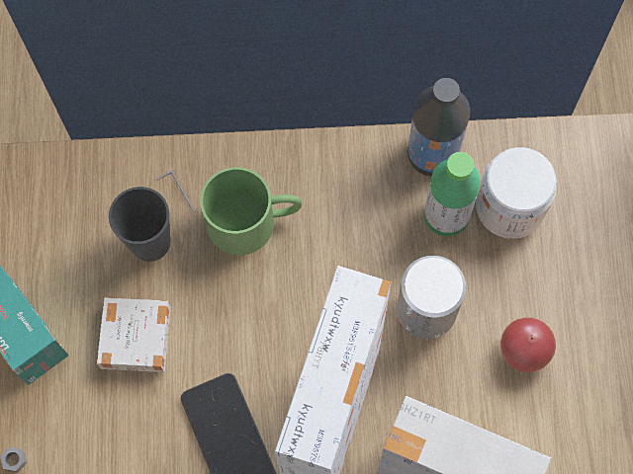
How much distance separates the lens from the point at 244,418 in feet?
4.85

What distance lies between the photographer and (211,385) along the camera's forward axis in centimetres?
149.2

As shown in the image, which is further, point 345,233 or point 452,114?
point 345,233

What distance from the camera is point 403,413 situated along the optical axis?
128.4cm

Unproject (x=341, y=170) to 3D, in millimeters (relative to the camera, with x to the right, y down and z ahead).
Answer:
(32, -85, 1588)

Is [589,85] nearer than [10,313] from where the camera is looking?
No

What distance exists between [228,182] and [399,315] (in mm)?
265

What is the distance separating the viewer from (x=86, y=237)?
1.56m

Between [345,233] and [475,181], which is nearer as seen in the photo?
[475,181]

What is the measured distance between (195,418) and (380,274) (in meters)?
0.29

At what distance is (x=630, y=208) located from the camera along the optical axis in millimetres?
1569

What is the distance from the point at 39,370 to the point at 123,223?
0.20 metres

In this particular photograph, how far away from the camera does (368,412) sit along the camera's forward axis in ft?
4.88

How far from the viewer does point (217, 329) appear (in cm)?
152.3

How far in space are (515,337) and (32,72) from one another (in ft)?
4.74

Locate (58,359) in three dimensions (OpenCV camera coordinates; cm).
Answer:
(-31.0, 14.8, 150.1)

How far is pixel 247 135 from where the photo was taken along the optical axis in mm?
1605
